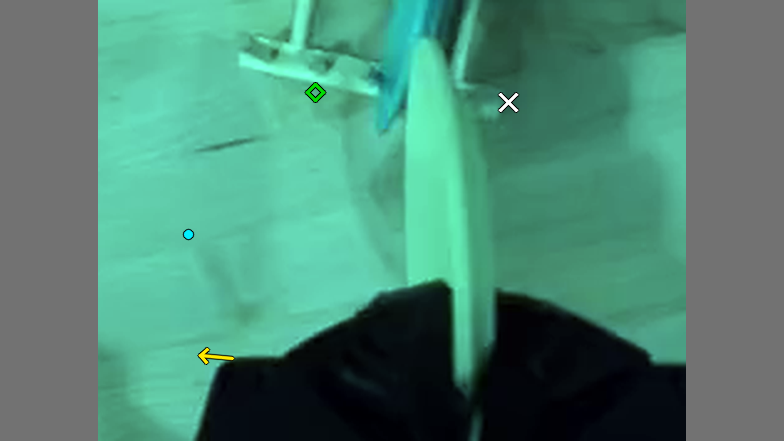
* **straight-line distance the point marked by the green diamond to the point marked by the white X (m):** 0.095
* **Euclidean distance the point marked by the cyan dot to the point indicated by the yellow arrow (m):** 0.062
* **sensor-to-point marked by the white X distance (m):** 0.445
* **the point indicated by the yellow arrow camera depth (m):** 0.466
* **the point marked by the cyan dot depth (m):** 0.460
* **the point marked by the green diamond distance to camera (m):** 0.450
